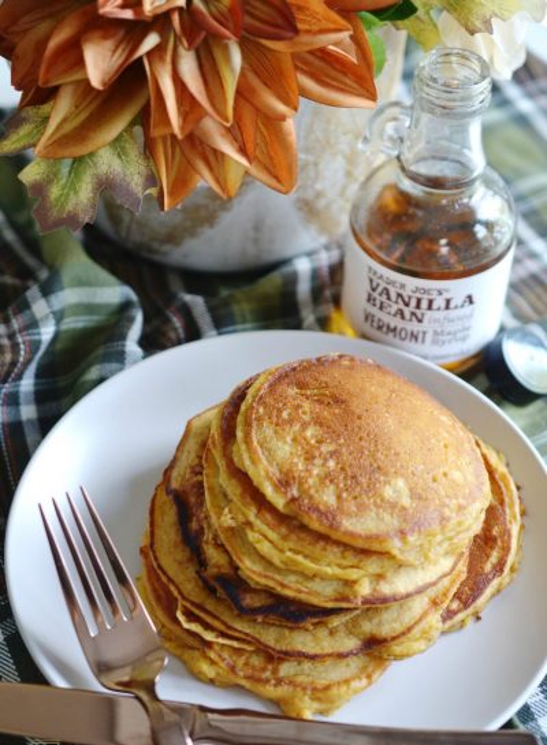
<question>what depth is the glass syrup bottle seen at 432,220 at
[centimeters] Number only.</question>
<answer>82.4</answer>
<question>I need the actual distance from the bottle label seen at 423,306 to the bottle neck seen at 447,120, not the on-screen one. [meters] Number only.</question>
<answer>0.088</answer>
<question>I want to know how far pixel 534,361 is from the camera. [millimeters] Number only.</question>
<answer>859</answer>
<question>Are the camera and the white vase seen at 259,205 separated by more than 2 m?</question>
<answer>No.</answer>
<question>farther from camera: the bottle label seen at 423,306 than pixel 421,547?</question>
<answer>Yes.</answer>
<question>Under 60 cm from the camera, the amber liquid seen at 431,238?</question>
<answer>No.</answer>
